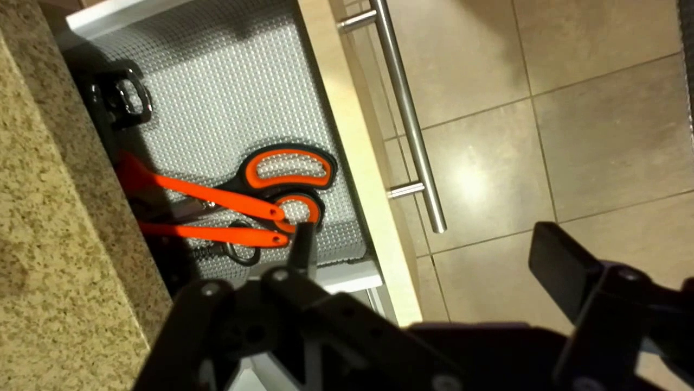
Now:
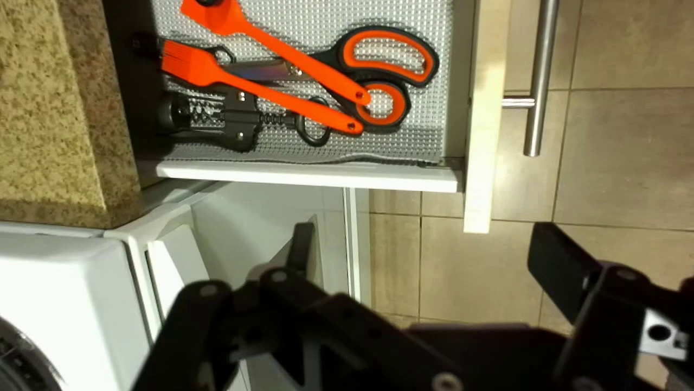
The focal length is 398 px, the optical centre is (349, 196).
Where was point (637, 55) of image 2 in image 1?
[580, 50]
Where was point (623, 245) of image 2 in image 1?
[629, 223]
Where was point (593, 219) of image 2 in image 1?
[593, 207]
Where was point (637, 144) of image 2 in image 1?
[609, 128]
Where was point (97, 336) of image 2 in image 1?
out of view
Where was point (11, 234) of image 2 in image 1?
out of view
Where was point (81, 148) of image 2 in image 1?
[130, 332]
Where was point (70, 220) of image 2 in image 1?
out of view
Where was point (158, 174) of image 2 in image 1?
hidden
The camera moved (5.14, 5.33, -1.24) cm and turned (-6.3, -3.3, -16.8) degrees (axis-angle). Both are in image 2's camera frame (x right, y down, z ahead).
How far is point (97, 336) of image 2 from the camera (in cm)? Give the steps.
Same point in image 1: out of view, so can't triangulate
Estimated depth ≈ 28.5 cm
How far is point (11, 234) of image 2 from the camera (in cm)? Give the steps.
Same point in image 1: out of view, so can't triangulate
Estimated depth ≈ 31.8 cm
